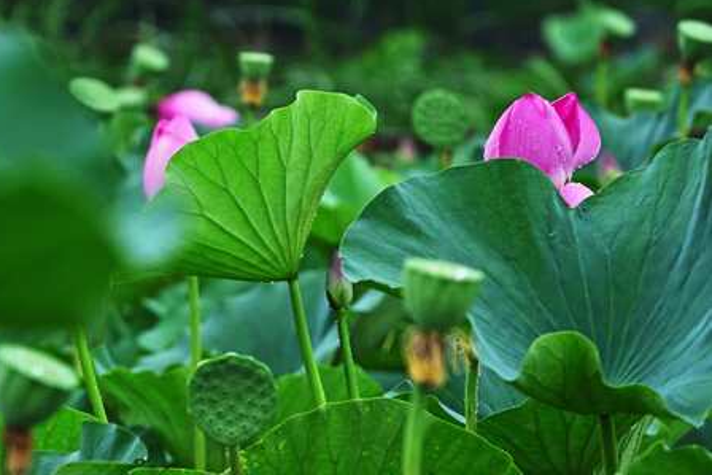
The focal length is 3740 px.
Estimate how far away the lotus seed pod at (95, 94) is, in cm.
562.8
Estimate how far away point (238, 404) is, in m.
3.897
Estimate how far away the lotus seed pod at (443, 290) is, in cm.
349.9
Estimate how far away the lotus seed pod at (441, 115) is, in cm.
552.6
